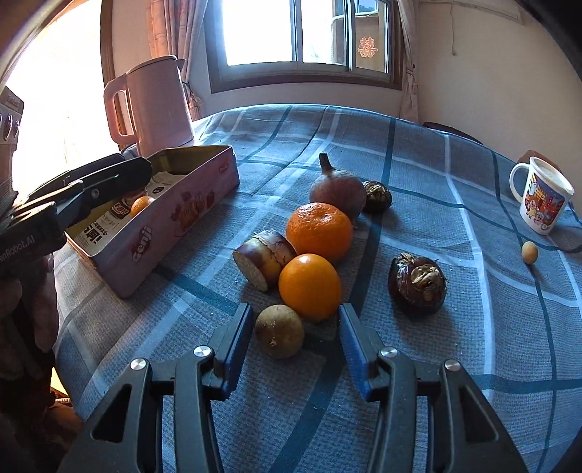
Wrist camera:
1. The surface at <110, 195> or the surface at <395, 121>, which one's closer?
The surface at <110, 195>.
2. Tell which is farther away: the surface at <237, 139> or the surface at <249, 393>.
The surface at <237, 139>.
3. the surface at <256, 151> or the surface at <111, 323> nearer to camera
The surface at <111, 323>.
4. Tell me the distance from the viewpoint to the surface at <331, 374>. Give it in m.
0.106 meters.
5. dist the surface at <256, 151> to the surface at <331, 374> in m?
0.339 meters.
